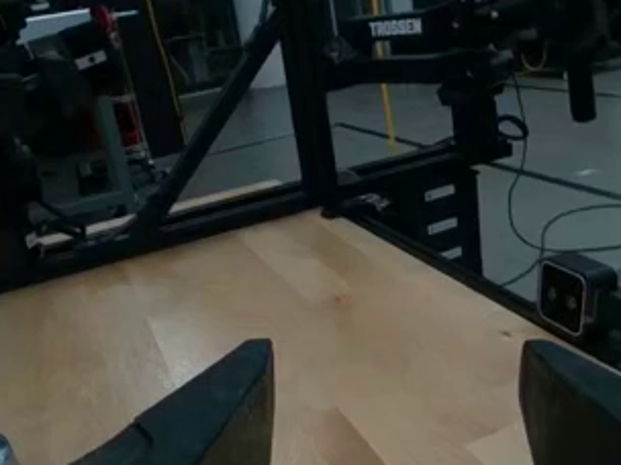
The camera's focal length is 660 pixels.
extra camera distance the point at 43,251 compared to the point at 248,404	65 cm
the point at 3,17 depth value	58 cm
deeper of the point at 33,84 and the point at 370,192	The point at 370,192
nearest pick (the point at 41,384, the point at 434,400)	The point at 434,400
